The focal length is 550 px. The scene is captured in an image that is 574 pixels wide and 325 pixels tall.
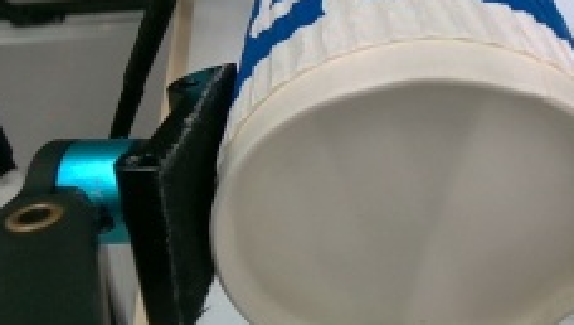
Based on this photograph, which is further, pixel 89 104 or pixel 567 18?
pixel 89 104

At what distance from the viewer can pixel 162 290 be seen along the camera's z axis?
8.3 cm

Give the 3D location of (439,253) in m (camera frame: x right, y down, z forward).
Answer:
(0.023, 0.013, 0.079)

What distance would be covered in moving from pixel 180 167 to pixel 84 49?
1476mm

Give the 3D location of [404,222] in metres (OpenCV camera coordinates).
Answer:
(0.017, 0.008, 0.076)

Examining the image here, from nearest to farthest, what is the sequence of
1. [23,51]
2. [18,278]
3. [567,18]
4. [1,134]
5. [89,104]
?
[18,278], [567,18], [1,134], [89,104], [23,51]

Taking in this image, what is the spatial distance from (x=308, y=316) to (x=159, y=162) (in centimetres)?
3.6

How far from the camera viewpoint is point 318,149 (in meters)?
0.068

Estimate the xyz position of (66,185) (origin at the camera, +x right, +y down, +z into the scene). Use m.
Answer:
(-0.031, 0.003, 0.084)

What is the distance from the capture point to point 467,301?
0.085 meters

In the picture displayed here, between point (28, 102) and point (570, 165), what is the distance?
1418mm

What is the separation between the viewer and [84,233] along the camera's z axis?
0.233ft

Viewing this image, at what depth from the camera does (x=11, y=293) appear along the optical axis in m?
0.062

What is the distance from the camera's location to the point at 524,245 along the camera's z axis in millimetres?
77

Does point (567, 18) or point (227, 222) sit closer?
point (227, 222)

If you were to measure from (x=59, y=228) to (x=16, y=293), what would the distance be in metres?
0.011

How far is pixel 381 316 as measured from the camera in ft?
0.292

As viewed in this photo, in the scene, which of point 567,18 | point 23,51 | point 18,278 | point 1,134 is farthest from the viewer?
point 23,51

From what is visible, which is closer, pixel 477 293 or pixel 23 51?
pixel 477 293

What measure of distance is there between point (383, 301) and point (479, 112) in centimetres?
3.8

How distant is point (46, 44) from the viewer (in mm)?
1475

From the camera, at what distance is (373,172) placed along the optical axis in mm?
70

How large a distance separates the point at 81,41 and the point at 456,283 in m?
1.521
